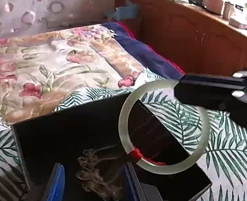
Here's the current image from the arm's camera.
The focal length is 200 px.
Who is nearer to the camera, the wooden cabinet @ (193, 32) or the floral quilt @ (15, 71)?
the floral quilt
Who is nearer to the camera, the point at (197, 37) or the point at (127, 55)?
the point at (127, 55)
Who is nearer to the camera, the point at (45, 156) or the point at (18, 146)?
the point at (18, 146)
